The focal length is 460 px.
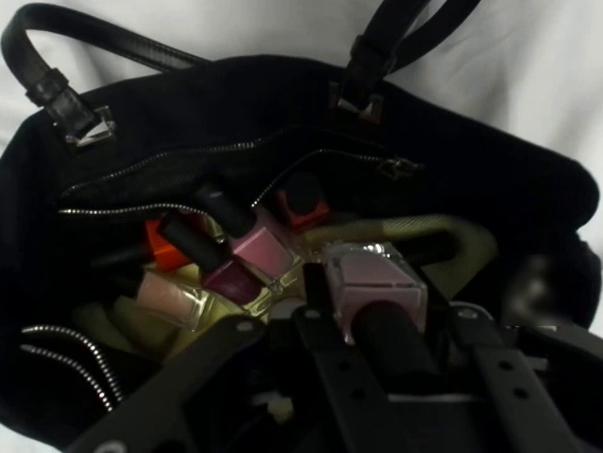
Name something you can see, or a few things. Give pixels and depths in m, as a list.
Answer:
- pink bottle (372, 285): 0.145 m
- black bag (245, 94): 0.217 m

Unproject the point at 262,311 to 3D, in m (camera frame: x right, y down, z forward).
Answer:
(-0.023, 0.049, 0.264)

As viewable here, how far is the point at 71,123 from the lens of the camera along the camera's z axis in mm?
205

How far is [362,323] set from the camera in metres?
0.136

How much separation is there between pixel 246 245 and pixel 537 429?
0.594 feet

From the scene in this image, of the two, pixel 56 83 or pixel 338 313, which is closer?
pixel 338 313

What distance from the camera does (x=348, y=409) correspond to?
83 mm

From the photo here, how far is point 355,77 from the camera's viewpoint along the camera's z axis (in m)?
0.200

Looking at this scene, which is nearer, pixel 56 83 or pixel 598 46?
pixel 56 83

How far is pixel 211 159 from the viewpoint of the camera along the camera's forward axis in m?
0.239

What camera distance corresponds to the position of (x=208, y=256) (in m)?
0.248

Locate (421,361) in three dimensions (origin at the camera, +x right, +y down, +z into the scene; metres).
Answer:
(0.029, 0.033, 0.113)

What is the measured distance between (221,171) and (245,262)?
0.169 ft

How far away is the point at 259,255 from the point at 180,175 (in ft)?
0.195

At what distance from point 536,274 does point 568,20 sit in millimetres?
162

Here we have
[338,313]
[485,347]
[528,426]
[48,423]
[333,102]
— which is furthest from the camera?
[333,102]

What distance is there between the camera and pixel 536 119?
0.291 metres

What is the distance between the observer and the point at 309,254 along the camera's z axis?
27.6 centimetres
